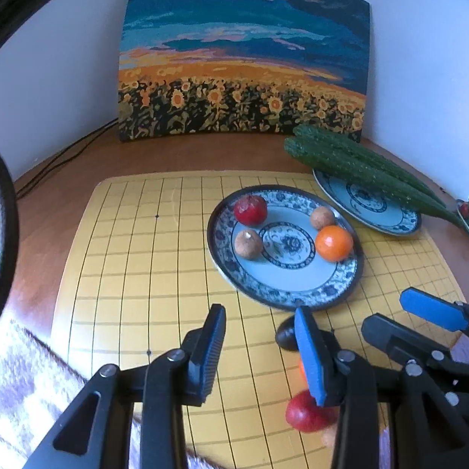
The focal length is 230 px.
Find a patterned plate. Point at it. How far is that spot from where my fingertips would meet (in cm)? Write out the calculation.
Where the fingertips would meet: pixel (257, 311), depth ≈ 13.1 cm
Patterned plate: pixel (290, 276), depth ≈ 19.4 cm
Forward = object depth - fingertip depth = 19.4 - 13.1 = 6.3 cm
Right of the fingertips ≈ 2.7 cm
Down from the fingertips ≈ -1.4 cm
Distance = √(forward² + right² + down²) = √(6.3² + 2.7² + (-1.4)²) = 7.0 cm
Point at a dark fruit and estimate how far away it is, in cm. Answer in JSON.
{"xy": [286, 340], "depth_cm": 14.5}
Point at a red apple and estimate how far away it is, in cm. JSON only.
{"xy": [304, 415], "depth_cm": 10.7}
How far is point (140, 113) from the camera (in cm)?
29.4
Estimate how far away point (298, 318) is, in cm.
10.9
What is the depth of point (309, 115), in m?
0.386
